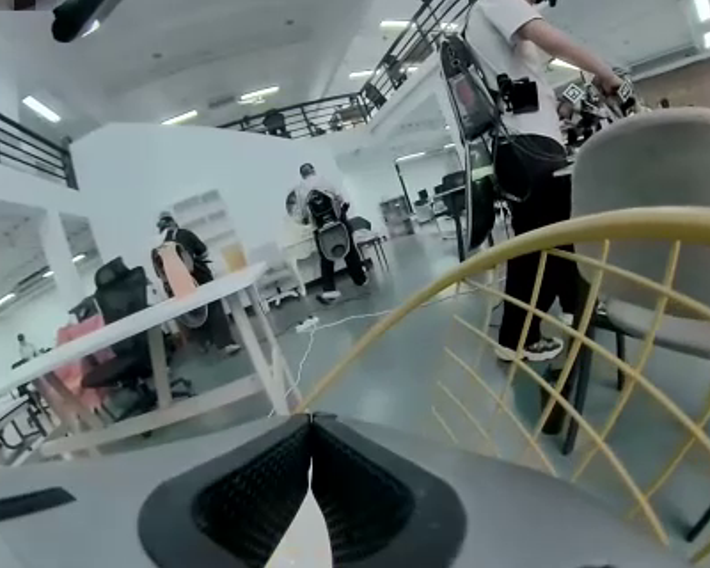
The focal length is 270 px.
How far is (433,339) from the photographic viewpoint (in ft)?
5.103

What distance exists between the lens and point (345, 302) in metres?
2.850

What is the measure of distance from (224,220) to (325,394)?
120.23 inches

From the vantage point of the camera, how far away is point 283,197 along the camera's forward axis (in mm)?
3775

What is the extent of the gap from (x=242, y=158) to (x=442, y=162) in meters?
5.453

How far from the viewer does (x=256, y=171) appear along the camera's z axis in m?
3.557

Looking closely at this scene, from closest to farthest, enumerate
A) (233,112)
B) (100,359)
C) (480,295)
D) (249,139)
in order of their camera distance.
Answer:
(100,359), (480,295), (249,139), (233,112)

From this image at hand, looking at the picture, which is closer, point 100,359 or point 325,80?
point 100,359

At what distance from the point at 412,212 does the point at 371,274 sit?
346.6cm

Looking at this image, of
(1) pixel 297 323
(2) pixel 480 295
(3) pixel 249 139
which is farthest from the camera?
(3) pixel 249 139

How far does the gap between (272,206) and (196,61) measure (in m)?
4.314

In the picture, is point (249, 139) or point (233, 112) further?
point (233, 112)

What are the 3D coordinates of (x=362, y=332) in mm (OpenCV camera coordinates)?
(61, 356, 1936)

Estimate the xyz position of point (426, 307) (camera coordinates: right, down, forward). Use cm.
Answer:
(55.2, 18.4, 204.5)

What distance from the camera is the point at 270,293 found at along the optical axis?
12.056ft

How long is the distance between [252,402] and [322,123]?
596.0 cm

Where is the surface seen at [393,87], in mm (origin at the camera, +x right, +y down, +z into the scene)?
(923, -4113, 4897)

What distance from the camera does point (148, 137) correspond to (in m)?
2.832

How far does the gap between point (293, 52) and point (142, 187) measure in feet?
17.030

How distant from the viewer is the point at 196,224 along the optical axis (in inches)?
127.25

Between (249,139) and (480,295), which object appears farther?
(249,139)

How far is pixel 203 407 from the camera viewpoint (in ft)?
2.181

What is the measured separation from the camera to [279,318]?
293.3 centimetres
